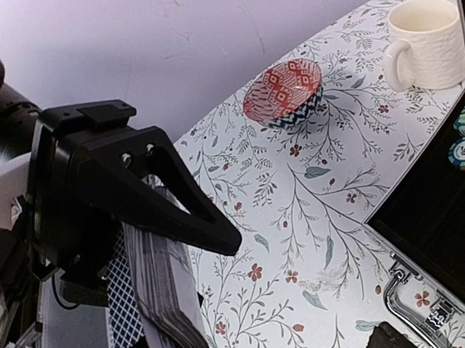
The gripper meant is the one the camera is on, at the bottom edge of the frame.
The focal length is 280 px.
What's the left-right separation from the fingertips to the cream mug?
About 7.0 inches right.
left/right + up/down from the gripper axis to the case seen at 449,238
It's 6.1 inches right and 1.3 inches down.
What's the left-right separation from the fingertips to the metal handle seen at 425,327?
About 5.1 inches right.
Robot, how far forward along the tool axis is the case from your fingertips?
About 4.3 inches.
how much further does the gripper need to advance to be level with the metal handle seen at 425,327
Still 2.5 inches.
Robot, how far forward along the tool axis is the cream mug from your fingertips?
9.3 inches ahead.
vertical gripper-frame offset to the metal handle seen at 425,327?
Moving 3.6 inches down aligns it.
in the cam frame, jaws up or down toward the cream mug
Go up.
